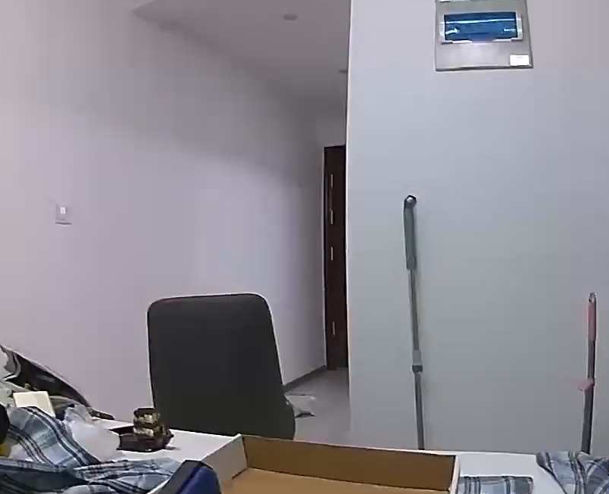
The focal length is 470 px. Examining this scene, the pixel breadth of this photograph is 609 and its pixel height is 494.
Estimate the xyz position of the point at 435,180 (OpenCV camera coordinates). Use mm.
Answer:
(420, -227, 1485)

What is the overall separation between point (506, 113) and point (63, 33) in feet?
6.551

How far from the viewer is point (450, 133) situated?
147.2 centimetres

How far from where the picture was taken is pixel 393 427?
4.866ft

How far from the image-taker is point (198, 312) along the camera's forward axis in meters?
1.219

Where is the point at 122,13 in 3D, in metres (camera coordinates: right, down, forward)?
(-1.056, -1.299, 2.203)

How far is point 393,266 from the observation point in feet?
5.004

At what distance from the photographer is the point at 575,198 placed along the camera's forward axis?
4.182ft

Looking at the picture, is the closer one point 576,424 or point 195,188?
point 576,424

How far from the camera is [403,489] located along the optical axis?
0.397 m

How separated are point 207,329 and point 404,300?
0.657 meters

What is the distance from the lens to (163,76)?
2.572 meters

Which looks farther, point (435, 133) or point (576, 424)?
point (435, 133)

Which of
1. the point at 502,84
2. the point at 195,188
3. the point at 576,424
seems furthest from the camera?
the point at 195,188

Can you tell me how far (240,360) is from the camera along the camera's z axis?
1.240 metres

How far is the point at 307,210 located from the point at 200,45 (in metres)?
1.937

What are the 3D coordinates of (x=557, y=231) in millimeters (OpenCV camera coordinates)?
(774, -69, 1294)

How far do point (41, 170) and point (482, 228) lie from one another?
1.830 meters

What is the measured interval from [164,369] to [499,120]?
4.184 ft

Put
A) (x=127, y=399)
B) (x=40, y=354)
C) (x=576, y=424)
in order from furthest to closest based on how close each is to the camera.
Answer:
(x=127, y=399), (x=40, y=354), (x=576, y=424)

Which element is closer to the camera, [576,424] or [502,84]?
[576,424]

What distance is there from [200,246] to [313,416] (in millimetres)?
1418

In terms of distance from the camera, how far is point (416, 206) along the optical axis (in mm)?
1507
